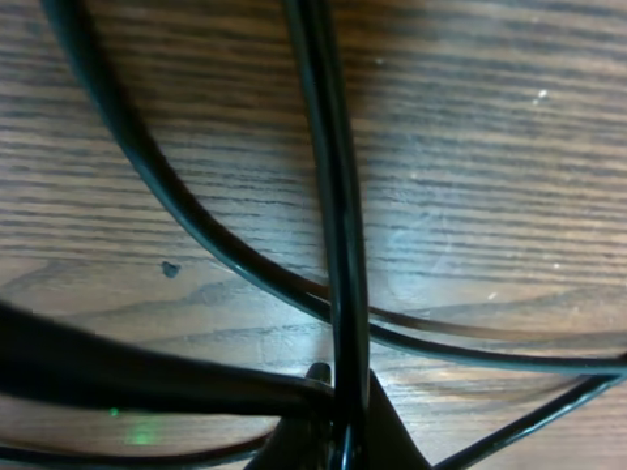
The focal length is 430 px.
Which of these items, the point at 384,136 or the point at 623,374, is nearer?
the point at 384,136

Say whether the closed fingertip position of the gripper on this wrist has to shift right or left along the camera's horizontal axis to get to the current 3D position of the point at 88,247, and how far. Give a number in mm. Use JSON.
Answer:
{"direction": "left", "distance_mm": 54}

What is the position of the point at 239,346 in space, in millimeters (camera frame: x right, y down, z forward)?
(-20, 30, 116)

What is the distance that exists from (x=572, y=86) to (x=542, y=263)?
0.04 metres

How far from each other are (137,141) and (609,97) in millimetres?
79

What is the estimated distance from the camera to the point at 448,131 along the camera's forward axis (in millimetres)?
71

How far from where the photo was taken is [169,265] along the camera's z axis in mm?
96

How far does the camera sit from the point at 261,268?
9.4 cm

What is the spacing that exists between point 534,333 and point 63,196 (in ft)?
0.38

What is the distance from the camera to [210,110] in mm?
71

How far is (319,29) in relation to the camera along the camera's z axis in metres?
0.06

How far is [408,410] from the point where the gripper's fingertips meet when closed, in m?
0.06

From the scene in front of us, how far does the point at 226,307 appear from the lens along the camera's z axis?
0.347 ft

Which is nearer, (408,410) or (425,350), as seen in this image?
(425,350)

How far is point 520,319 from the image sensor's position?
105 millimetres

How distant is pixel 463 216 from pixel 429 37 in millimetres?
36

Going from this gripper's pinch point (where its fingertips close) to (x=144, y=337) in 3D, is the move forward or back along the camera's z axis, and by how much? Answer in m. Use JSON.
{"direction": "forward", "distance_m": 0.021}

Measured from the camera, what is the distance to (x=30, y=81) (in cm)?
6.9

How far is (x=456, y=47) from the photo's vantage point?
0.06m

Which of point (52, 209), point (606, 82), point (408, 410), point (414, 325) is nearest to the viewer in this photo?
point (606, 82)

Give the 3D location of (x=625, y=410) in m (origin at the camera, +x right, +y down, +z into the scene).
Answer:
(0.108, 0.061, 0.137)

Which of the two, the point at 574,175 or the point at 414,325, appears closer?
the point at 574,175

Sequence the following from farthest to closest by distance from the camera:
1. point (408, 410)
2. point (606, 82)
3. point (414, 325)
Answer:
point (408, 410), point (414, 325), point (606, 82)

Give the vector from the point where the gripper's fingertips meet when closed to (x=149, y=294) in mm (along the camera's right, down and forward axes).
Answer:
(-45, -20, 8)

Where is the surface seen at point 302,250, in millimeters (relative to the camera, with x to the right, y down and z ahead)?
(-2, 3, 91)

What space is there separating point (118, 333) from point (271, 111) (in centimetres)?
7.7
